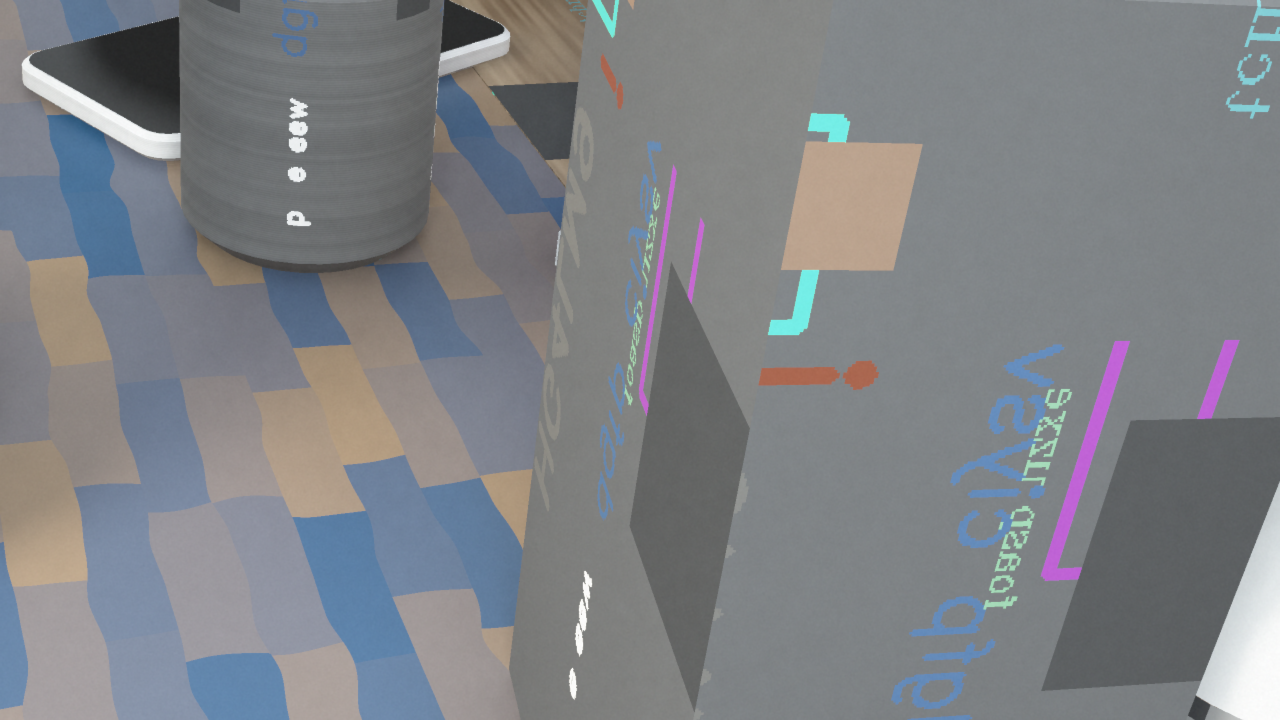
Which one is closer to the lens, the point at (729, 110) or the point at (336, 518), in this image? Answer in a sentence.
I'd say the point at (729, 110).

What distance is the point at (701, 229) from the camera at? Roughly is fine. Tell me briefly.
Roughly 21 centimeters from the viewpoint.

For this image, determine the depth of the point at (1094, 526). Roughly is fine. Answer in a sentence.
The point at (1094, 526) sits about 21 centimeters away.

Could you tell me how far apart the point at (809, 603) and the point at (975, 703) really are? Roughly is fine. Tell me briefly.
Approximately 3 centimeters.

